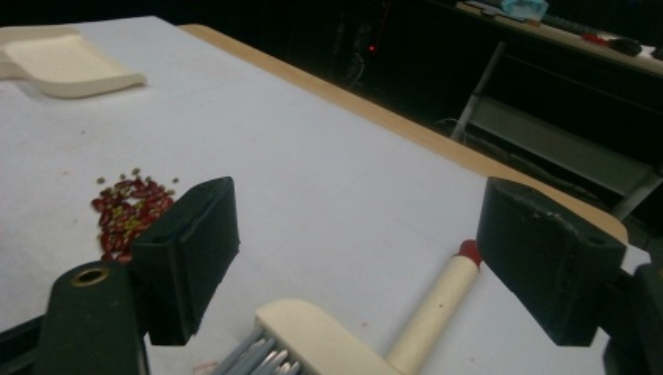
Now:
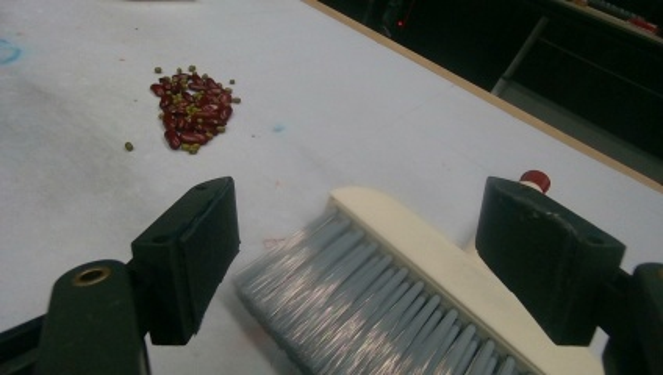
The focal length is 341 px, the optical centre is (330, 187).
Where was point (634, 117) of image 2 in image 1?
[603, 122]
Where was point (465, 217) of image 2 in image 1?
[402, 302]
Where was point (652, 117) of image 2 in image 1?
[620, 121]
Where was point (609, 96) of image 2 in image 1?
[577, 103]
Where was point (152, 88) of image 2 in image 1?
[93, 203]
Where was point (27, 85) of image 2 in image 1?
out of view
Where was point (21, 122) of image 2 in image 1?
out of view
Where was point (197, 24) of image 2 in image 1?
[146, 114]
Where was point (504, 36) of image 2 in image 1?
[471, 54]
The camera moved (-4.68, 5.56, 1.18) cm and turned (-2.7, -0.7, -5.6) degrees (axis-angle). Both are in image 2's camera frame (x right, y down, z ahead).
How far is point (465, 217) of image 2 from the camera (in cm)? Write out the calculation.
Match in image 1: (402, 302)
Lens distortion: small
With the camera's turn undone = (402, 302) rotated by (2.7, 0.7, 5.6) degrees = (395, 291)
Parallax in y = 291 - 217 = 74 px
Pixels from centre = 291 - 187 = 104 px
Depth = (focal length · move down - pixels from centre · move ahead) / parallax = (341 · 5.56 - 104 · 1.18) / 74 = (1895.96 - 122.72) / 74 = 1773.24 / 74 = 24.0 cm
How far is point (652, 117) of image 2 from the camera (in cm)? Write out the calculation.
Match in image 1: (620, 121)
Lens distortion: small
With the camera's turn undone = (620, 121) rotated by (2.7, 0.7, 5.6) degrees = (636, 133)
Parallax in x = 636 - 652 = -16 px
Pixels from centre = 636 - 330 = 306 px
Depth = (focal length · move right - pixels from centre · move ahead) / parallax = (341 · (-4.68) - 306 · 1.18) / (-16) = (-1595.88 - 361.08) / (-16) = -1956.96 / (-16) = 122.3 cm
